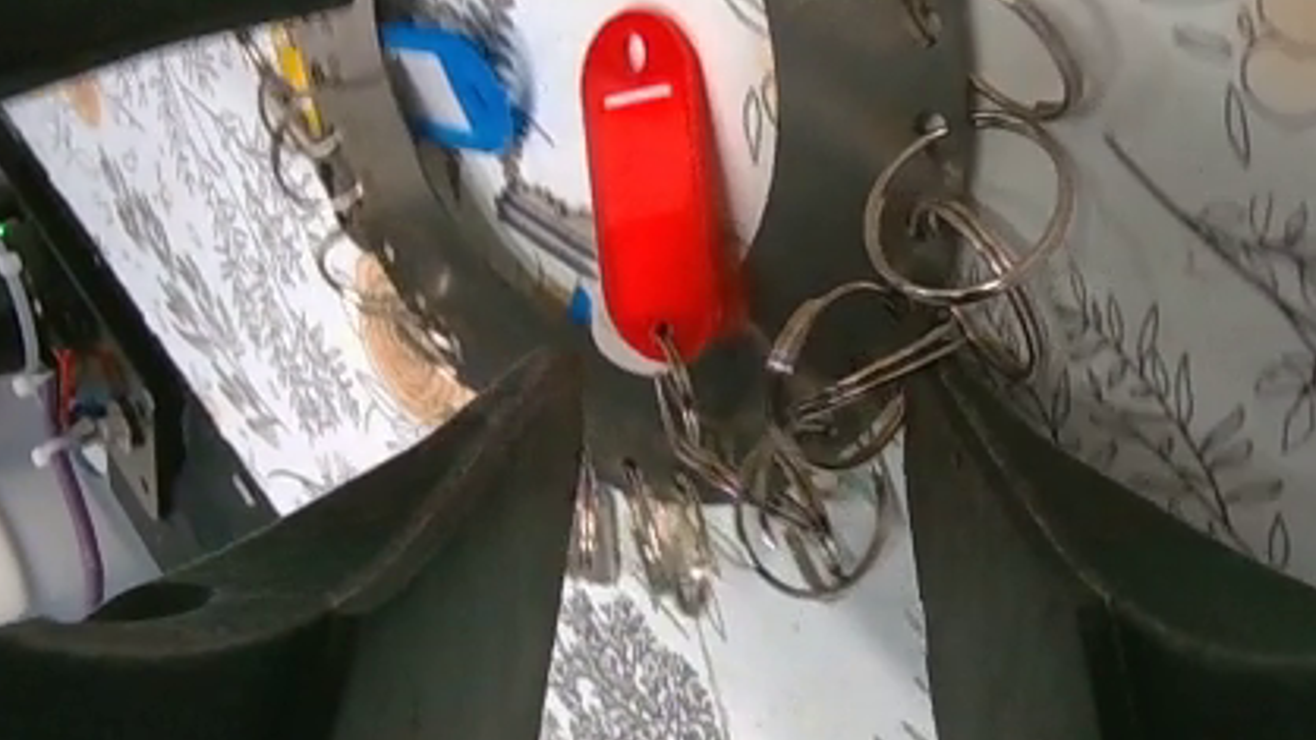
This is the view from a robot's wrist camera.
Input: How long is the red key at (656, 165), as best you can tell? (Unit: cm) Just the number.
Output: 4.7
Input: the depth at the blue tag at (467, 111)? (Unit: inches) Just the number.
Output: 7.9
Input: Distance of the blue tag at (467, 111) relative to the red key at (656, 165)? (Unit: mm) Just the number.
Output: 48
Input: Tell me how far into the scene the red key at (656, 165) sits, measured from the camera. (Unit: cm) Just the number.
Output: 16.6
